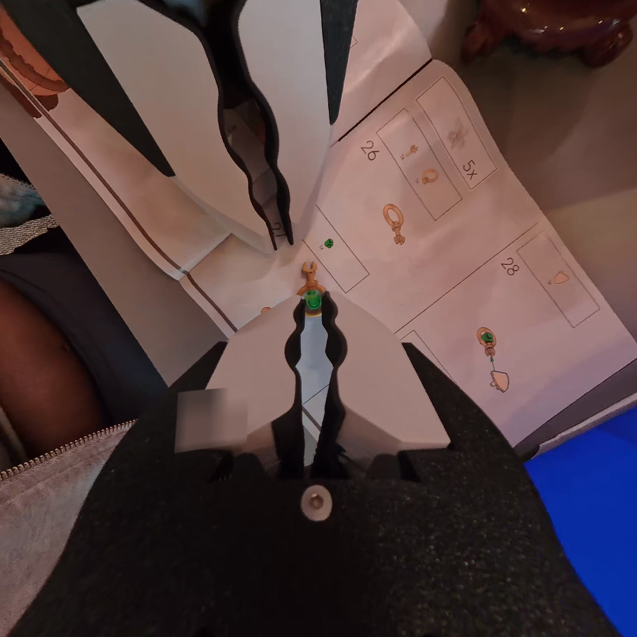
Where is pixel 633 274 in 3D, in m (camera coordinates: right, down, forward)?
(0.172, -0.024, 0.145)

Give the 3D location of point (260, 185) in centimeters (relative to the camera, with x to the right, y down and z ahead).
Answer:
(-3.2, -7.2, 14.5)

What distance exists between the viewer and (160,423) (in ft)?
0.22

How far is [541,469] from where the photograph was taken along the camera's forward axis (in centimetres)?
14.1

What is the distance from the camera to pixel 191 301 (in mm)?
154

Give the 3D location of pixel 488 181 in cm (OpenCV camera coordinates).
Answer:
(9.0, -7.3, 14.2)

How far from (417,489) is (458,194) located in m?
0.15

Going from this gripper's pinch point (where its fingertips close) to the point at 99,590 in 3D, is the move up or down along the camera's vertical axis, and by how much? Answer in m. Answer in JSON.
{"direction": "down", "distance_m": 0.051}

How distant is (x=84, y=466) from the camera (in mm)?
150

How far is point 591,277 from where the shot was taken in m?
0.15

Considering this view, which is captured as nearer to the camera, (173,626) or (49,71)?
(173,626)

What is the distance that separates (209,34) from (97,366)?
0.21 m

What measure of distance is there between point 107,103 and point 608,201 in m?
0.22

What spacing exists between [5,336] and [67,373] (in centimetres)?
3.9

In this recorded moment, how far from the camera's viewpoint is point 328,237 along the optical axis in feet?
0.49

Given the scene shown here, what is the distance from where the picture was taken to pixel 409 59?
0.445 ft

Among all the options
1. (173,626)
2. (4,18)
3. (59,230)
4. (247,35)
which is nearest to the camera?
(173,626)

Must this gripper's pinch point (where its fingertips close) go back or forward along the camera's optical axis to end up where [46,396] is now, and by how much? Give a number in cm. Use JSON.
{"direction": "forward", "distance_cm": 2.2}

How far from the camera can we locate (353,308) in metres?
0.11

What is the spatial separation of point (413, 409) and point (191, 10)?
0.474 feet

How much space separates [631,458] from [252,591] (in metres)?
0.18

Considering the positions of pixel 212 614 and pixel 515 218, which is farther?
pixel 515 218

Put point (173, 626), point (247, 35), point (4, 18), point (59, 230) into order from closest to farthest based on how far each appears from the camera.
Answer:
point (173, 626), point (247, 35), point (4, 18), point (59, 230)

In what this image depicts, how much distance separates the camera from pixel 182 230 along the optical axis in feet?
0.49

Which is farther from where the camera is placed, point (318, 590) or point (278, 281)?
point (278, 281)

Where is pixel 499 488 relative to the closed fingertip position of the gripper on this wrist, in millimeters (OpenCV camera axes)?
(39, 46, -88)

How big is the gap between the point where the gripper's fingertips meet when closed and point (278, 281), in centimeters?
2.5
